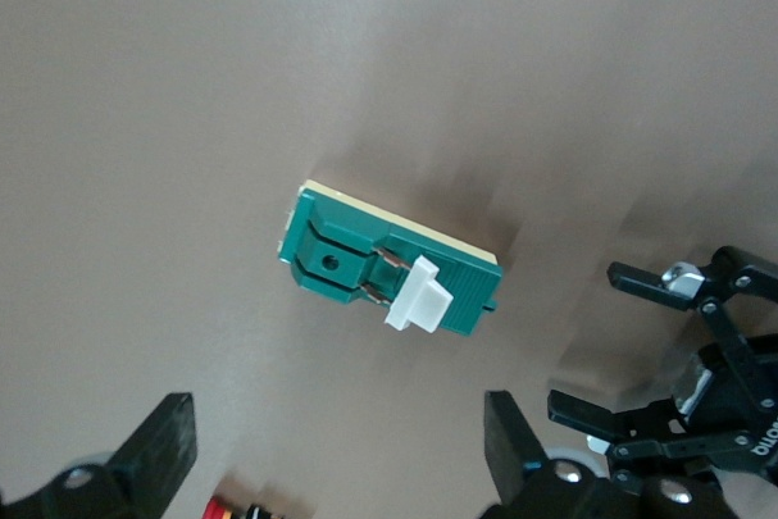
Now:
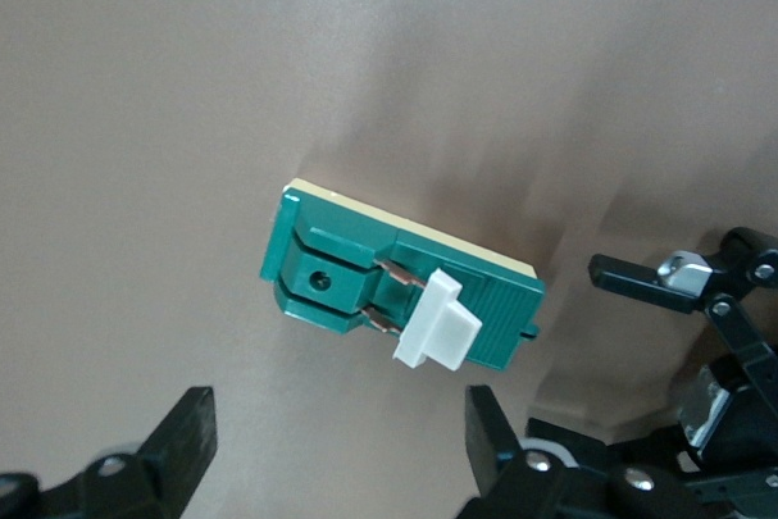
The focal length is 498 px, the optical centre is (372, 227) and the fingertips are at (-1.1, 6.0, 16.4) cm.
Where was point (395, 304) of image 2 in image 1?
[386, 282]
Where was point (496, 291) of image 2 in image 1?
[465, 273]
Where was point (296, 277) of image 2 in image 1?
[311, 259]
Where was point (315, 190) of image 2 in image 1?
[325, 190]
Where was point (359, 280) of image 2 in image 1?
[360, 262]
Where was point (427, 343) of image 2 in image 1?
[411, 312]
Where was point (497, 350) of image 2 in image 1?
[465, 319]
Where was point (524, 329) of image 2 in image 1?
[486, 304]
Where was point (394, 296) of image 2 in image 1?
[385, 276]
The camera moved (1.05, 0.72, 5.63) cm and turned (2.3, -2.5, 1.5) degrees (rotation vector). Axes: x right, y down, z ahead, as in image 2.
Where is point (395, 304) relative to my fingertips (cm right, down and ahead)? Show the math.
Match in image 1: (386, 282)
Lens distortion: small
Corrected for the turn = (386, 282) rotated by (-2.3, 2.5, -1.5) degrees = (410, 302)
Shift in x = 410 - 395 = 15 px
Pixels from centre = 410 - 372 = 38 px
Depth = (focal length * move right - pixels from centre * move ahead) / shift = (498 * 1.05 - 38 * 5.63) / 15 = (522.9 - 213.94) / 15 = 308.96 / 15 = 20.6 cm
Right of the camera = (x - centre x) * depth / focal length = (395 - 372) * 20.6 / 498 = 1.0 cm
Down from the camera = (y - centre y) * depth / focal length = (304 - 227) * 20.6 / 498 = 3.2 cm
From the fingertips = (right, down, depth) - fingertips = (1.0, 3.2, 20.6) - (-1.1, 6.0, 16.4) = (2.1, -2.8, 4.2) cm
Would the fingertips close on that exact spot? no
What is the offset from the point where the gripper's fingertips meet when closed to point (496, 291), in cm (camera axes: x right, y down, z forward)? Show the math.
Match in image 1: (465, 273)
Lens distortion: small
Corrected for the turn = (465, 273) rotated by (-2.3, 2.5, -1.5) degrees = (490, 291)
Shift in x = 490 - 496 = -6 px, too small to triangulate
Depth by eye ~ 20.4 cm
Right of the camera = (x - centre x) * depth / focal length = (496 - 372) * 20.4 / 498 = 5.1 cm
Down from the camera = (y - centre y) * depth / focal length = (291 - 227) * 20.4 / 498 = 2.6 cm
From the fingertips = (right, down, depth) - fingertips = (5.1, 2.6, 20.4) - (-1.1, 6.0, 16.4) = (6.2, -3.4, 4.0) cm
Would the fingertips close on that exact spot? no
